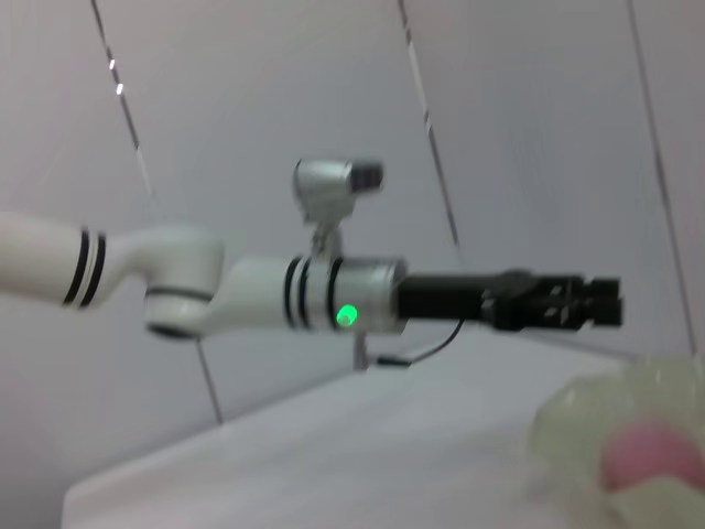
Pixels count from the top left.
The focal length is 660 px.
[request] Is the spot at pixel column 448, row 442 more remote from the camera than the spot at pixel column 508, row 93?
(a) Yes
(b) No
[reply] b
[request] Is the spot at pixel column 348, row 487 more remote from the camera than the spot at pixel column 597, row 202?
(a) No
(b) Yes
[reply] a
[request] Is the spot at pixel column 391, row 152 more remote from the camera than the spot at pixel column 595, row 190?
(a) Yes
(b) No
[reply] a
